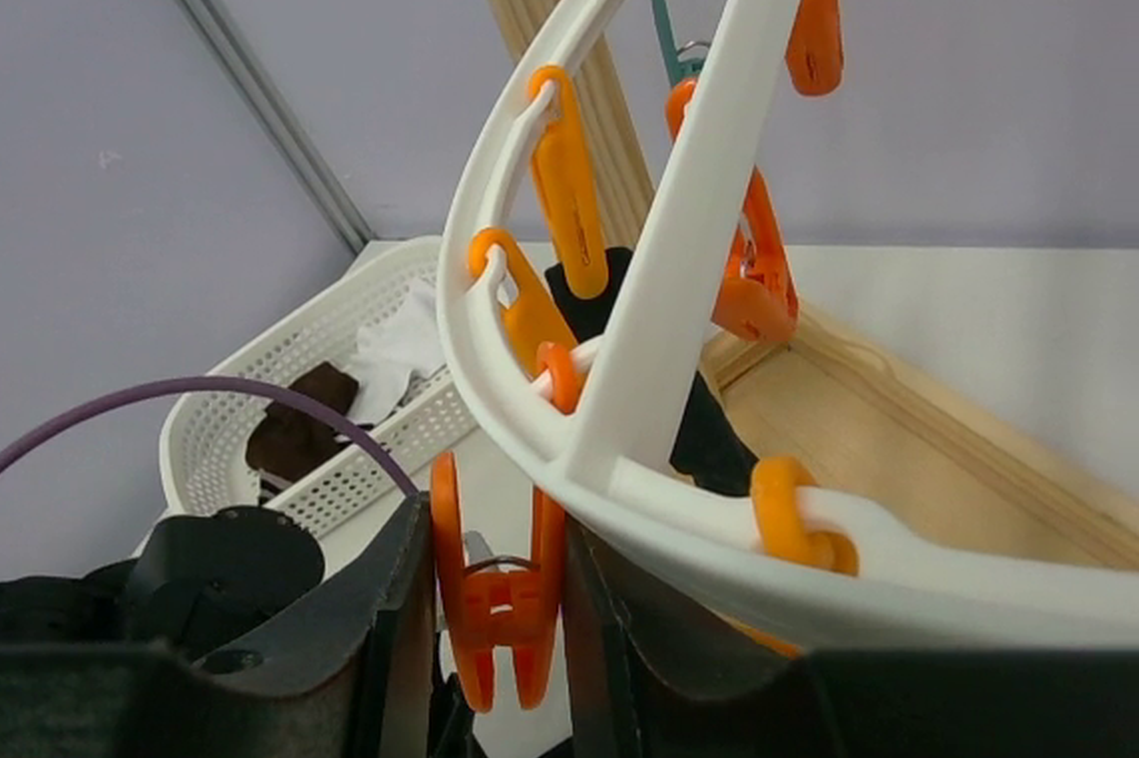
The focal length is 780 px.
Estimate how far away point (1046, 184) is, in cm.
57.0
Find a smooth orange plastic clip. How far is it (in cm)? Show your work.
Location: (561, 160)
Opposite edges: (545, 66), (582, 298)
Size in pixels = sqrt((582 - 545)^2 + (298 - 66)^2) = 235 px
Actual size: about 7.4 cm
Distance from the camera = focal length * actual size / size in pixels = 780 * 7.4 / 235 = 24.6 cm
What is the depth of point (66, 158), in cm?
74.6
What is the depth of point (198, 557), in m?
0.301
